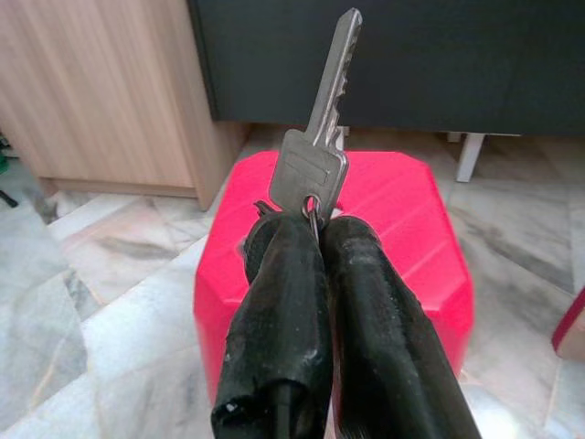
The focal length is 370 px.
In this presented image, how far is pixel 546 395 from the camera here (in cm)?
65.8

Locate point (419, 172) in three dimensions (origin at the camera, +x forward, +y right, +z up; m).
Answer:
(0.458, 0.160, 0.049)

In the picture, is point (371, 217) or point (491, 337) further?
point (491, 337)

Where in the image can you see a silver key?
(321, 128)

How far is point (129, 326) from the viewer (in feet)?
2.656

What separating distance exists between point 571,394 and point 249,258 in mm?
827

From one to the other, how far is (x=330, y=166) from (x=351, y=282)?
41 millimetres

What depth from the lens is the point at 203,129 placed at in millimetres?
1013

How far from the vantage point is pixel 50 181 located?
1.159 m

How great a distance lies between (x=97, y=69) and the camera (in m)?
0.856

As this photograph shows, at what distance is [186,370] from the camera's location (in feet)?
2.380

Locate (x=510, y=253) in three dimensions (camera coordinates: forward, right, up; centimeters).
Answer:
(90.1, 54.1, -10.3)

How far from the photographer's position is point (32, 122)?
991 mm

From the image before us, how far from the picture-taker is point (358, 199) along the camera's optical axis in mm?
420

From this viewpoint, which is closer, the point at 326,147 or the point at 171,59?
the point at 326,147

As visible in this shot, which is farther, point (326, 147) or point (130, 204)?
point (130, 204)

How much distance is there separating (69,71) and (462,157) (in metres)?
1.059

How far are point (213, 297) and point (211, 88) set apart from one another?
79.2cm
